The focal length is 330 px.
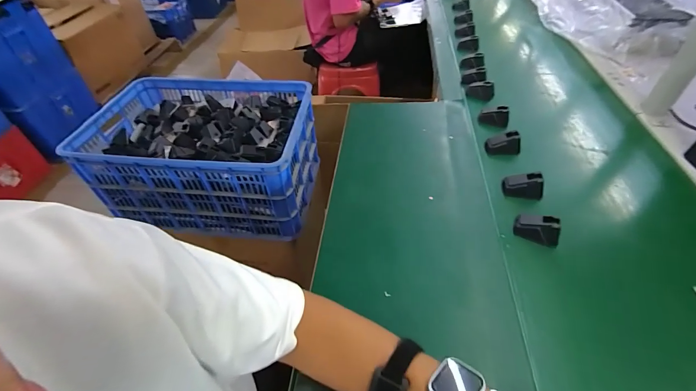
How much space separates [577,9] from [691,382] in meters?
1.191

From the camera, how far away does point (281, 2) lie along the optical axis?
235.9 centimetres

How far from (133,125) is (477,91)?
1029 millimetres

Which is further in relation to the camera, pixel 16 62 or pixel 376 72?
pixel 16 62

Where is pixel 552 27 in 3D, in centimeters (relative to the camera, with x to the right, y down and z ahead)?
(74.7, -61.3, 118.9)

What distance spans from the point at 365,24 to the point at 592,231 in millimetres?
1238

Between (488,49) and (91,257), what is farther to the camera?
(488,49)

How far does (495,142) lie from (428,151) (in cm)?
14.3

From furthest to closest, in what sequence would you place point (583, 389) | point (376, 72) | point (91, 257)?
point (376, 72)
point (583, 389)
point (91, 257)

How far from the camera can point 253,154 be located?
0.852 meters

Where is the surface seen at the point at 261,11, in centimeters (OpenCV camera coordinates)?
(-63.7, -135.6, 240.1)

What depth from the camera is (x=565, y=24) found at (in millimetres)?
1181

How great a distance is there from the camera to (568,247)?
2.220 feet

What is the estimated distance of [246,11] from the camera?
2.437 meters

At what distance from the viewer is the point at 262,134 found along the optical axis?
2.997 ft

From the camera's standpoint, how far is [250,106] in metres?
0.997

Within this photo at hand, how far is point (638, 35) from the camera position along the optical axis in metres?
0.959

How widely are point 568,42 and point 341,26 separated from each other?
0.857 metres

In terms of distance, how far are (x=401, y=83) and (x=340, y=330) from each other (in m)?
1.585

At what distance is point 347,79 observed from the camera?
1622 millimetres

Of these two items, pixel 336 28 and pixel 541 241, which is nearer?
pixel 541 241

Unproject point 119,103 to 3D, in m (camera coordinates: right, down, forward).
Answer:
(-0.714, -0.289, 1.016)

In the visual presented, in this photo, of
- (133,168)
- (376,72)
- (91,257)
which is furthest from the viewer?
(376,72)
